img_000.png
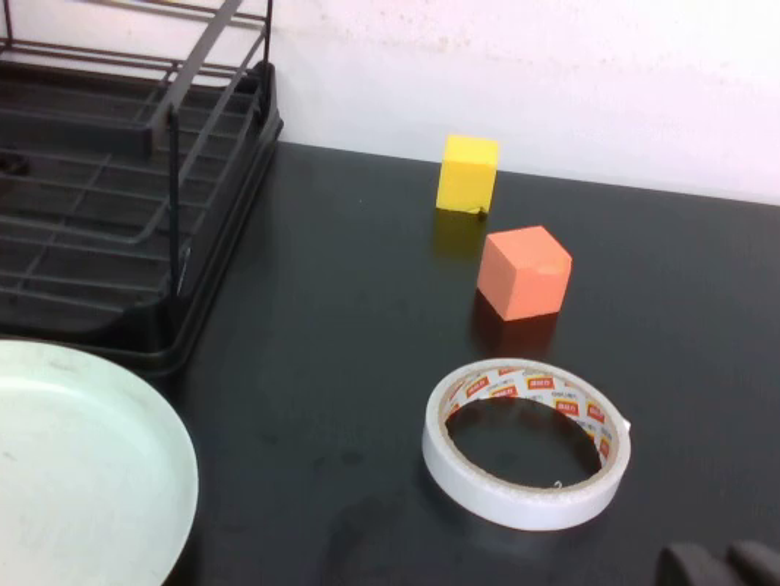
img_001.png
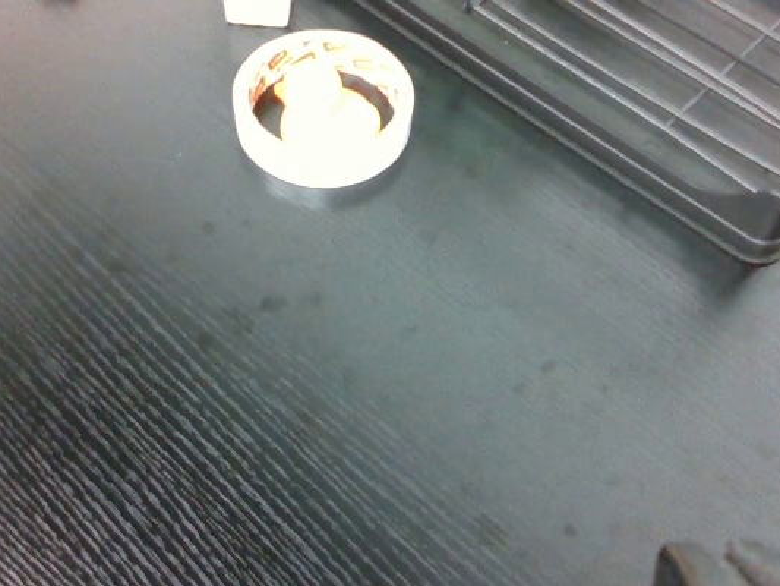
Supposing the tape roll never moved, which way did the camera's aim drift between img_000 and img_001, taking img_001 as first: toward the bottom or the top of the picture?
The top.
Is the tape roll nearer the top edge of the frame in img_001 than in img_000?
Yes.
